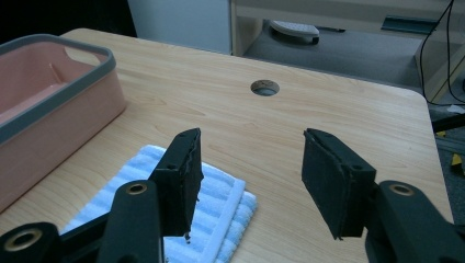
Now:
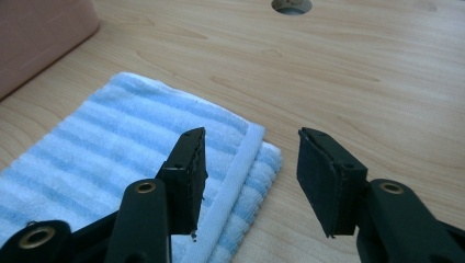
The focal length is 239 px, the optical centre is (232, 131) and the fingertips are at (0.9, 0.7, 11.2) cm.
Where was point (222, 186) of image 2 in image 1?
[218, 221]
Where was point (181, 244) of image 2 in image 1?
[193, 258]
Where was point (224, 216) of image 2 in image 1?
[220, 240]
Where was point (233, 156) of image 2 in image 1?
[225, 201]
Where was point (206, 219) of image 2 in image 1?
[209, 242]
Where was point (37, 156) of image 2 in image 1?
[97, 204]
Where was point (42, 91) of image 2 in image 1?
[88, 157]
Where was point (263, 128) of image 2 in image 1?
[244, 182]
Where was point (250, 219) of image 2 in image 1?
[237, 242]
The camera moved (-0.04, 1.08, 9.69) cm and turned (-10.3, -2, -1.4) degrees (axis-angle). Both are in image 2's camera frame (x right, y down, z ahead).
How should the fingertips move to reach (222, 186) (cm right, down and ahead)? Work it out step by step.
Match in image 1: (218, 221)
Lens distortion: small, but there's too little parallax to triangulate reliably
Estimated depth ≈ 14.5 cm
Right of the camera = (x - centre x) * depth / focal length = (222 - 232) * 14.5 / 239 = -0.6 cm
Down from the camera = (y - centre y) * depth / focal length = (186 - 131) * 14.5 / 239 = 3.3 cm
Offset = (right, down, depth) - fingertips = (-0.6, 3.3, 14.5) - (0.9, 0.7, 11.2) = (-1.5, 2.6, 3.3) cm
If I closed now, would that point be between the fingertips? no
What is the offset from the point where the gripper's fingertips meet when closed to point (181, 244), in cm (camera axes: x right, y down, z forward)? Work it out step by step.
Match in image 1: (193, 258)
Lens distortion: small
With the camera's turn undone = (193, 258) rotated by (10.3, 2, 1.4) degrees = (202, 206)
Shift in y = 206 - 244 = -38 px
Pixels from centre = 206 - 131 = 75 px
Depth = (focal length * move down - pixels from centre * move ahead) / shift = (239 * 1.08 - 75 * 9.69) / (-38) = (258.12 - 726.75) / (-38) = -468.63 / (-38) = 12.3 cm
Right of the camera = (x - centre x) * depth / focal length = (181 - 232) * 12.3 / 239 = -2.6 cm
Down from the camera = (y - centre y) * depth / focal length = (244 - 131) * 12.3 / 239 = 5.8 cm
Offset = (right, down, depth) - fingertips = (-2.6, 5.8, 12.3) - (0.9, 0.7, 11.2) = (-3.5, 5.1, 1.1) cm
If I closed now, would that point be between the fingertips? no
